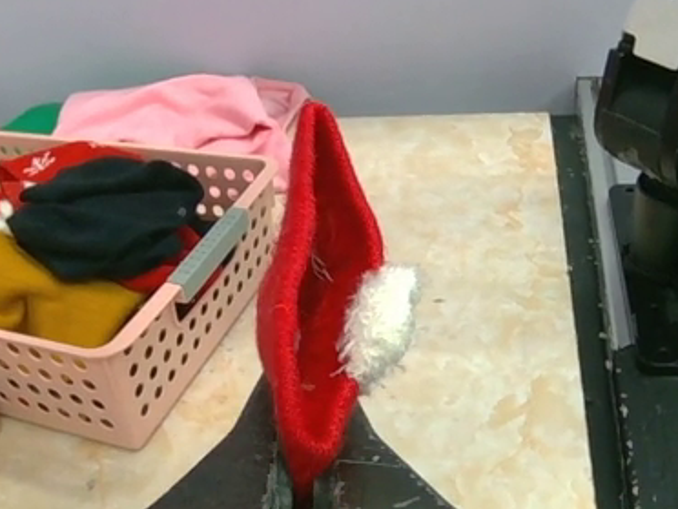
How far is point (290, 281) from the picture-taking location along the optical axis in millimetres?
112

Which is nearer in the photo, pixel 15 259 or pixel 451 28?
pixel 15 259

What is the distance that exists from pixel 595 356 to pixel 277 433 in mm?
415

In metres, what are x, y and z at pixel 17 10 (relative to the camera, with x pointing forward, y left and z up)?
(0.849, 0.351, 0.265)

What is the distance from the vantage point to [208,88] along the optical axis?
0.73 metres

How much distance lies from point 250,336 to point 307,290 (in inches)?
15.76

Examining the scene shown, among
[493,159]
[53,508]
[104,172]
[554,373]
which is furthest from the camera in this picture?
[493,159]

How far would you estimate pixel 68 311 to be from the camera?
42.7 cm

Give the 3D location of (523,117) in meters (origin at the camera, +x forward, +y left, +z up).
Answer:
(0.737, -0.169, 0.125)

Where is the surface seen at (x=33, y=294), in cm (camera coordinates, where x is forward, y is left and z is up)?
(42.7, 16.9, -2.2)

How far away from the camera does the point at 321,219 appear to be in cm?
13.3

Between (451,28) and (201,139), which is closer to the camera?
(201,139)

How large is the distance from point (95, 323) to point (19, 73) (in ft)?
1.88

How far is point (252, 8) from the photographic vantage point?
804mm

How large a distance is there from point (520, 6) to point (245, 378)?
1.557ft

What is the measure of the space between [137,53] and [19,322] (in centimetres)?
49.6

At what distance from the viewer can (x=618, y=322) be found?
487 millimetres

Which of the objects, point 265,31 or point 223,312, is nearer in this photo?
point 223,312

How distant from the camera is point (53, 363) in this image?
40.7cm

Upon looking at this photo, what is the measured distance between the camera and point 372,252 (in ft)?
0.42

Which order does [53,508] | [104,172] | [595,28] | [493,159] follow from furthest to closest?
1. [595,28]
2. [493,159]
3. [104,172]
4. [53,508]

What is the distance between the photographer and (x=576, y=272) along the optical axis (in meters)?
0.54

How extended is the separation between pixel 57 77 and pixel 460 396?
2.121 feet
